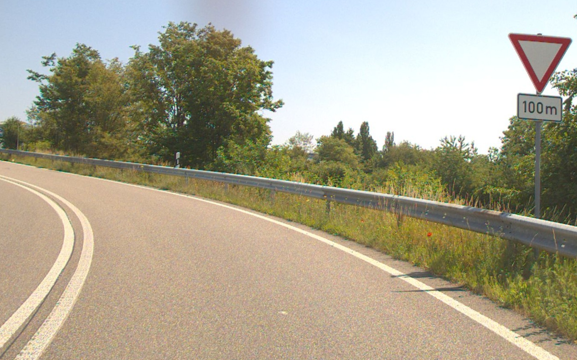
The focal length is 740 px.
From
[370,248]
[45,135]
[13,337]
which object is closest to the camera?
[13,337]

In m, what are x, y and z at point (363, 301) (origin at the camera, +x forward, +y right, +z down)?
(7.52, 0.77, 1.18)

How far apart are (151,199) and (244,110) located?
61.9ft

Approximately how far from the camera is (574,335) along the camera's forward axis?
608 centimetres

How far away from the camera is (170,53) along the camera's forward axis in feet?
147

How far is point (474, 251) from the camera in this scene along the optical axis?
33.6 feet

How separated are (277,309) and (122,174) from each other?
87.1 ft

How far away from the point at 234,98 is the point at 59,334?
1242 inches

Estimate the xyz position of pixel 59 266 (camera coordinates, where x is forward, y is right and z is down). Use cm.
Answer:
(1001, -300, 108)

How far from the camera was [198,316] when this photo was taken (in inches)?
272

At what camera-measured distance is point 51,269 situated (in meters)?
9.71

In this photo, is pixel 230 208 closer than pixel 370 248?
No

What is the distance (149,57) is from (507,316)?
123ft

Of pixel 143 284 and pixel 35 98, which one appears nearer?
pixel 143 284

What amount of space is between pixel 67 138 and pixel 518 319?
52.4 m

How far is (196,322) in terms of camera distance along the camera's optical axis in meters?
6.73

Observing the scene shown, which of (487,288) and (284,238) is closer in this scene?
(487,288)

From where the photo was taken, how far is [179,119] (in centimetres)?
4274

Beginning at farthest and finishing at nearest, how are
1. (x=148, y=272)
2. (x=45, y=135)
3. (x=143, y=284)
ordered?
1. (x=45, y=135)
2. (x=148, y=272)
3. (x=143, y=284)

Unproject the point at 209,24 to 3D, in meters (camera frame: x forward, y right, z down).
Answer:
(43.60, -4.63, -8.72)

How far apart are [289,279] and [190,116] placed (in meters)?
30.4

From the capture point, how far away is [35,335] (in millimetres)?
6413

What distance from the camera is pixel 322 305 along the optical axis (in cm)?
745
